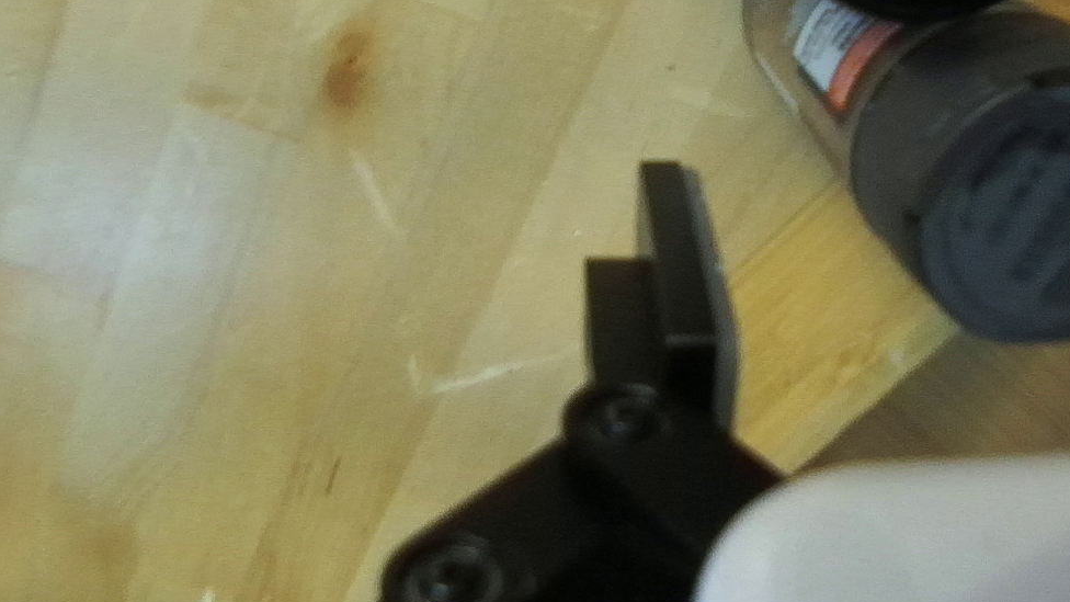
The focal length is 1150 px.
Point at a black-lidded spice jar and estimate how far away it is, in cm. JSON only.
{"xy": [1020, 161], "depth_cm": 15.5}
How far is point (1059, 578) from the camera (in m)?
0.081
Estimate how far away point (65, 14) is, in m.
0.251
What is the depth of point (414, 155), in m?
0.270
